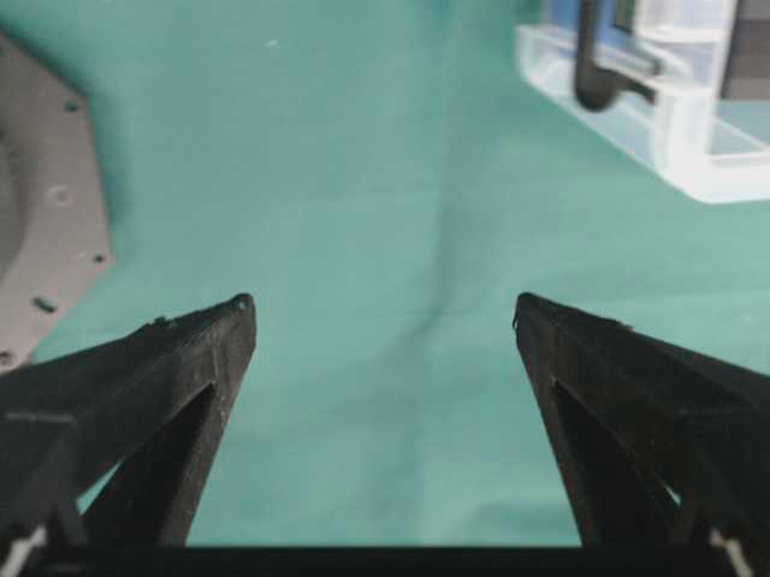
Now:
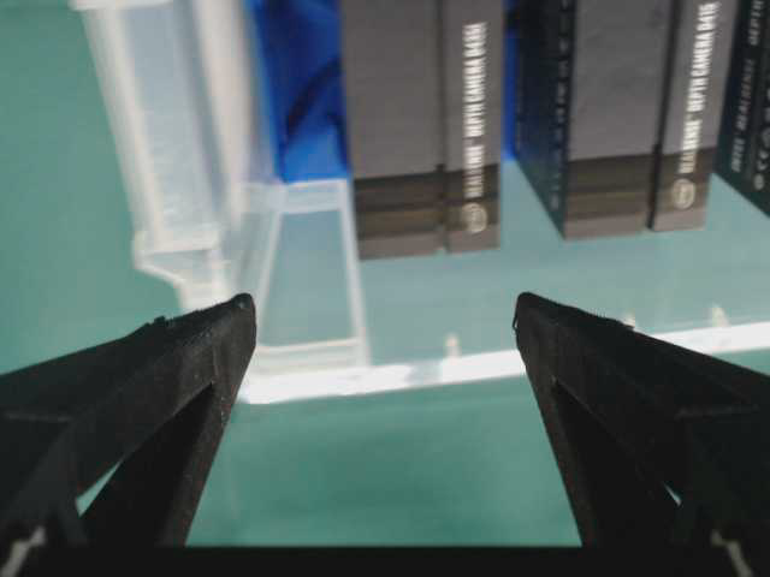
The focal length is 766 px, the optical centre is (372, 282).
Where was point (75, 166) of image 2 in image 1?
[368, 31]
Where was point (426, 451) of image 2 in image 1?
hidden
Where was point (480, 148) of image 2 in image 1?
out of view
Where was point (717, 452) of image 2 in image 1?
on the gripper
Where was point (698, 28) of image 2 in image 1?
out of view
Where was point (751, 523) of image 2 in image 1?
on the gripper
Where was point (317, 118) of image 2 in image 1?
out of view
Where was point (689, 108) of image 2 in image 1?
out of view
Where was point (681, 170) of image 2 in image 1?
out of view
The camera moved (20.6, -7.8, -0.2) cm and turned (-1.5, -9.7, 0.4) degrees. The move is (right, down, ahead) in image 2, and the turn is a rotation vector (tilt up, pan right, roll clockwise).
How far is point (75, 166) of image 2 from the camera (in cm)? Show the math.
Match in image 1: (368, 31)
Lens distortion: small
Corrected for the turn = (368, 31) rotated by (1.5, 9.7, -0.4) degrees = (498, 5)
Parallax in x = 498 − 75 = 423 px
Pixels from centre = 498 − 372 = 126 px
Depth = (focal length × move right − pixels from centre × move ahead) ÷ parallax = (766 × 20.6 − 126 × (-0.2)) ÷ 423 = (15779.6 − (-25.2)) ÷ 423 = 15804.8 ÷ 423 = 37.4 cm
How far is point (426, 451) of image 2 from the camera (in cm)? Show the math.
Match in image 1: hidden, so can't triangulate
Depth ≈ 48.0 cm
